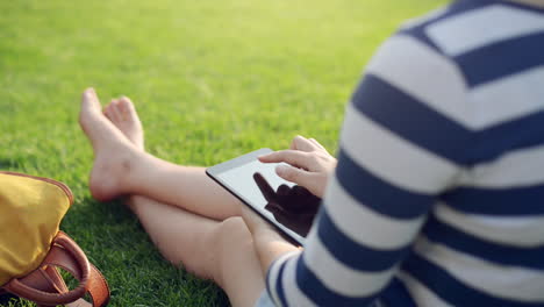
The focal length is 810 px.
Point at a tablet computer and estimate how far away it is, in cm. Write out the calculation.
Location: (269, 193)
Endpoints: (224, 162), (310, 223)
Span in the image = √((310 − 224)² + (223 − 162)²) = 105 px
Physical span ≈ 16.0 cm
Depth = focal length × physical span ÷ span in the image = 810 × 16.0 ÷ 105 = 123.4 cm
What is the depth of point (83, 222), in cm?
149.9
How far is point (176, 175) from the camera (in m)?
1.430
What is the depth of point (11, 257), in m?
1.132
